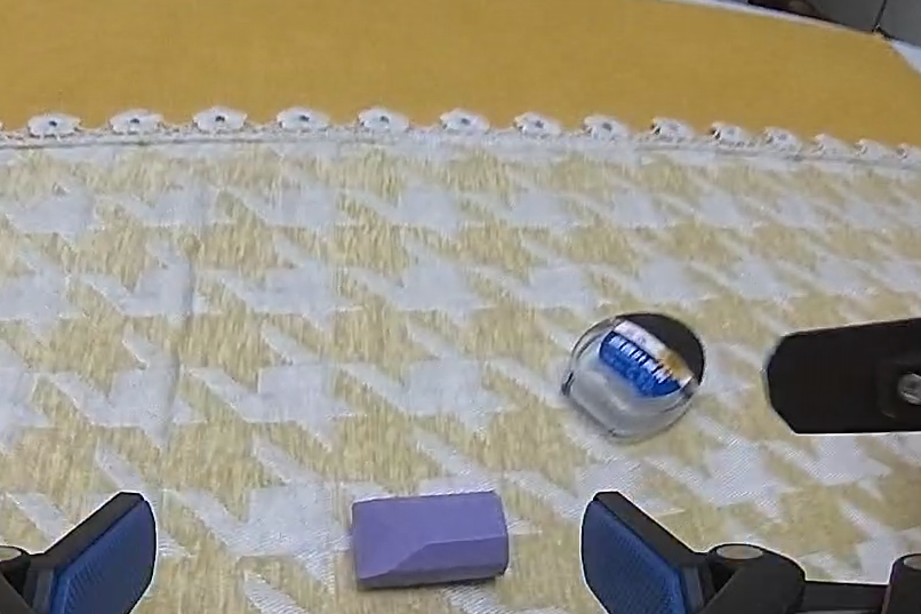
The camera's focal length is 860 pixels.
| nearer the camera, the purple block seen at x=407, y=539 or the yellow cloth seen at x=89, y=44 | The purple block |
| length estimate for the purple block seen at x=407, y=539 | 4 centimeters |
